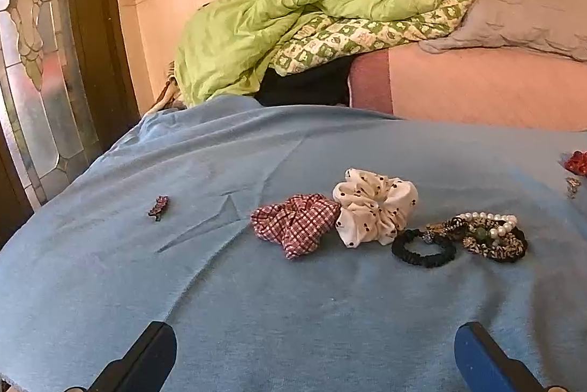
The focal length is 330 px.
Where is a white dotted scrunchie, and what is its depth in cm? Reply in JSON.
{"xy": [375, 206], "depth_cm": 29.5}
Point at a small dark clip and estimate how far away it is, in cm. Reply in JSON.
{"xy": [158, 208], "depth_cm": 38.9}
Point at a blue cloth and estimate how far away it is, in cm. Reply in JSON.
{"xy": [298, 385], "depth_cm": 19.6}
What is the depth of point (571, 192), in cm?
37.1
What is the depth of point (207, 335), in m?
0.231
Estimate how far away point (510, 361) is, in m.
0.079
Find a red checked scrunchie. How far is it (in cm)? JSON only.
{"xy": [295, 222], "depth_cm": 29.6}
